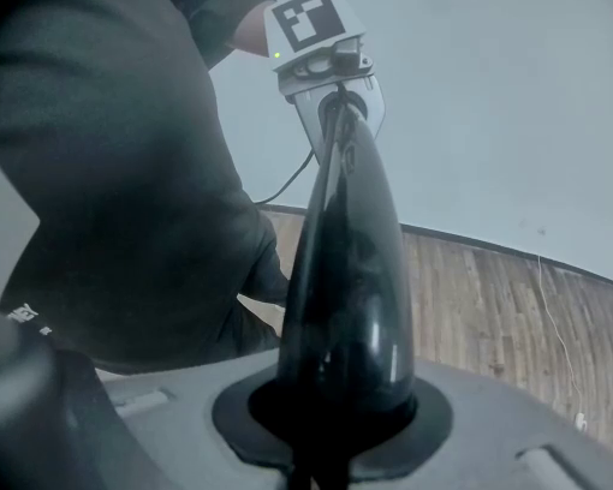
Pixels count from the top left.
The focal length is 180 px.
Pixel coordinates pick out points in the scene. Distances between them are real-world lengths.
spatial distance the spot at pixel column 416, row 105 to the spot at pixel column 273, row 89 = 73.2 centimeters.
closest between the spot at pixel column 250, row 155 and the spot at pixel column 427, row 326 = The spot at pixel column 427, row 326.
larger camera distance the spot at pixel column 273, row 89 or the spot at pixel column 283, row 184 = The spot at pixel column 283, row 184.
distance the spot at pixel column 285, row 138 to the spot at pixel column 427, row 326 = 136.1 centimeters.
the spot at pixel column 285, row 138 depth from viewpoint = 101.2 centimeters.
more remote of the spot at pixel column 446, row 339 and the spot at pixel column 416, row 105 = The spot at pixel column 446, row 339.
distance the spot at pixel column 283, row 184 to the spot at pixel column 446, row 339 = 143.1 centimeters.
